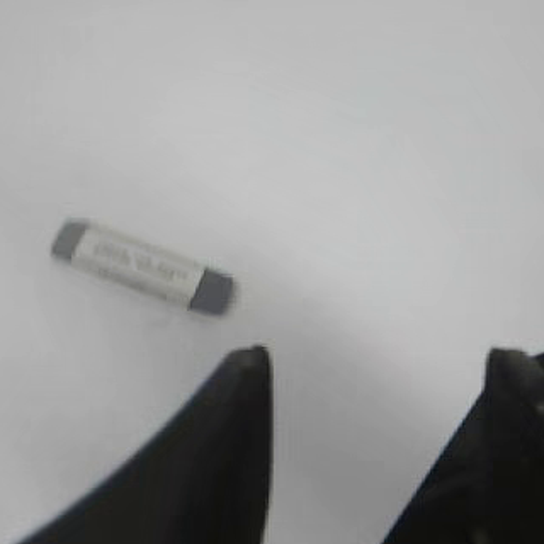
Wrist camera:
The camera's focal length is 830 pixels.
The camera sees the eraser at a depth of twelve inches.
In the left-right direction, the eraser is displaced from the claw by three inches left.
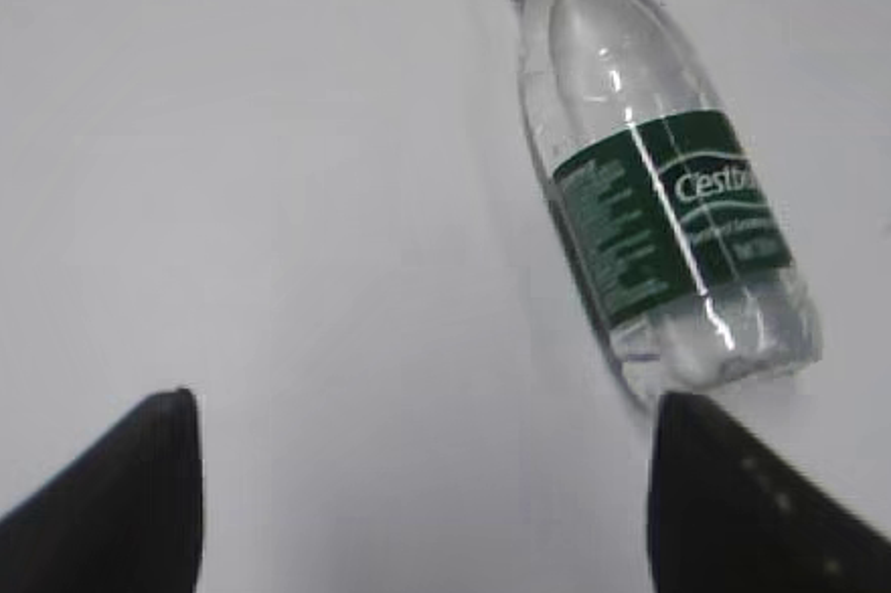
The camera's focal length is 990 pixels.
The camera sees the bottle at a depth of twelve inches.
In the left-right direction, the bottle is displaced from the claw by three inches right.
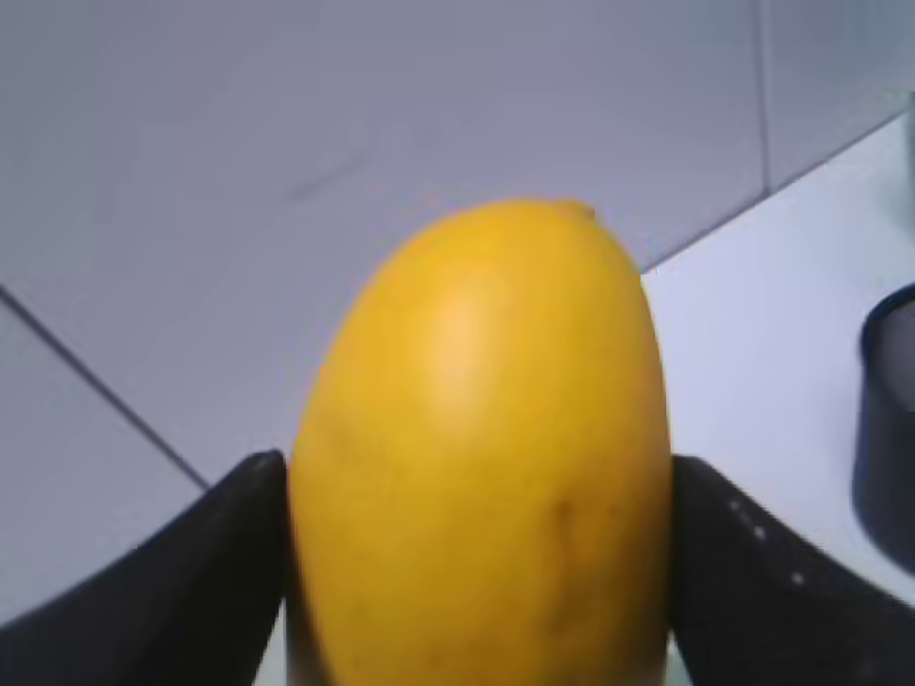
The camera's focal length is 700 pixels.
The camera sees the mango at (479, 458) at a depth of three inches.
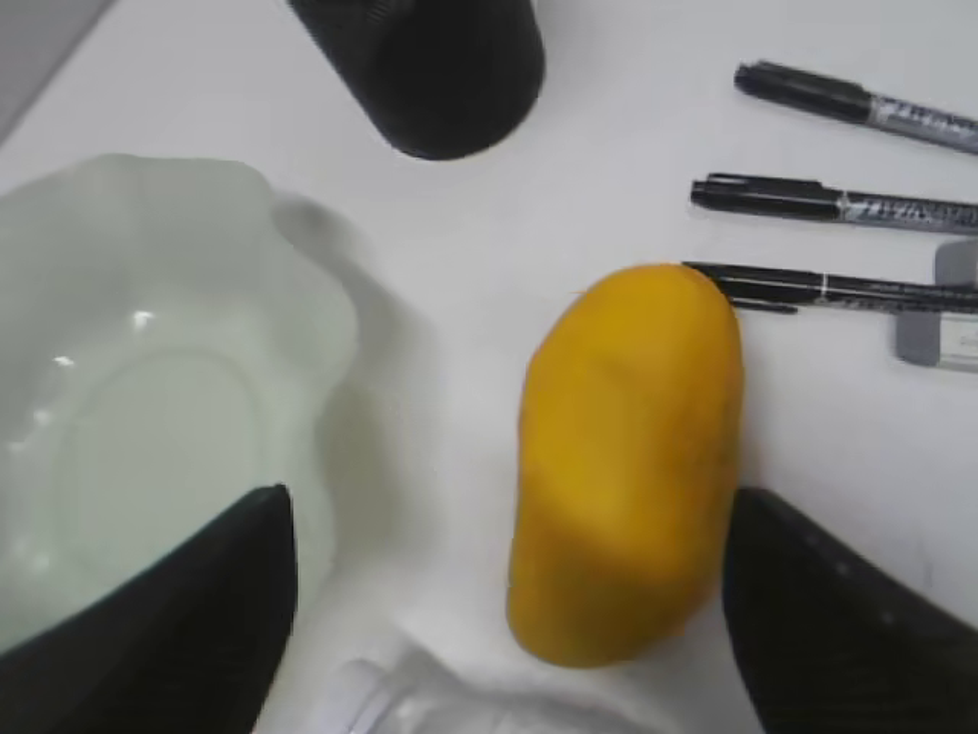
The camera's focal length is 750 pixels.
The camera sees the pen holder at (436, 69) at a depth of ten inches.
